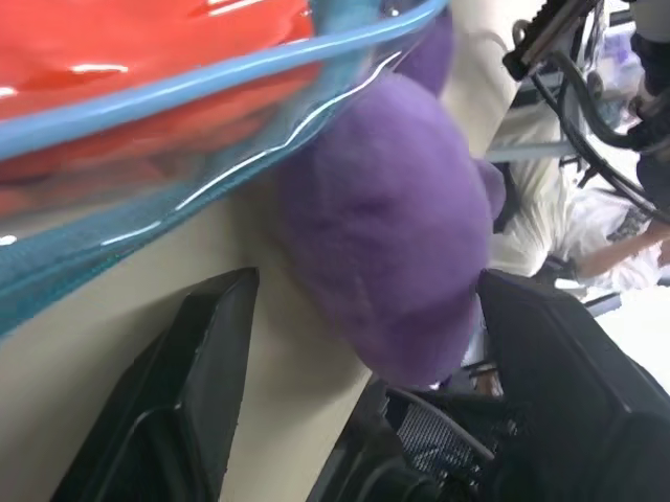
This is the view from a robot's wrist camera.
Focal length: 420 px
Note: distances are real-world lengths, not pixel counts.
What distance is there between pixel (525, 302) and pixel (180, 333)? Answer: 63 mm
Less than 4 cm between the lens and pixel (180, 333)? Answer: no
